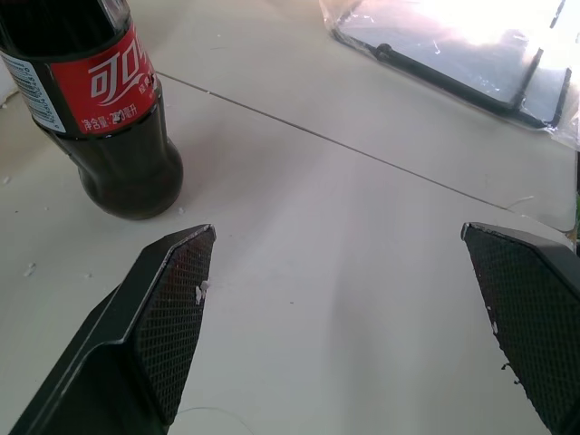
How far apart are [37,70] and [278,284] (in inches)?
5.74

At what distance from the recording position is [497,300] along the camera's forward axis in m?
0.08

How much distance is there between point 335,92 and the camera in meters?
0.29

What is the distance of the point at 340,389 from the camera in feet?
0.58

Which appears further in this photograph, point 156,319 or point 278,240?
point 278,240

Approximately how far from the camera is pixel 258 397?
0.17 metres

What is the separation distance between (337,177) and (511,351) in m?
0.18

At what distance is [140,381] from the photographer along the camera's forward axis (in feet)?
0.20

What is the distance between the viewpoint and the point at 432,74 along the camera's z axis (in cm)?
33.6

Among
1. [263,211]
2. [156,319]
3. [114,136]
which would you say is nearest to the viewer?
[156,319]

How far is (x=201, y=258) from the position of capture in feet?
0.29

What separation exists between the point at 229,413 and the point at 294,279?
76 millimetres

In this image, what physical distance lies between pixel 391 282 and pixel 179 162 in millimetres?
149

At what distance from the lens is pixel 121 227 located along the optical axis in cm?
20.1

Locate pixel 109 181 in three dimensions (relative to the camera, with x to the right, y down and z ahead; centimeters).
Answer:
(-9.5, -1.9, 19.2)

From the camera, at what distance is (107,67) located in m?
0.14

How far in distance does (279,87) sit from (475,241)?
0.745ft

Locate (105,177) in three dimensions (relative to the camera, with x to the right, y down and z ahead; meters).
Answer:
(-0.096, -0.021, 0.188)

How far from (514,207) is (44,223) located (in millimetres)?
317

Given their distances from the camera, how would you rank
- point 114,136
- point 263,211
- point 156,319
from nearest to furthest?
point 156,319 → point 114,136 → point 263,211

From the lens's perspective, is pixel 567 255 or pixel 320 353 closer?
pixel 567 255

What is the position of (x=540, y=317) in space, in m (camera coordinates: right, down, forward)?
(0.050, 0.020, 0.069)
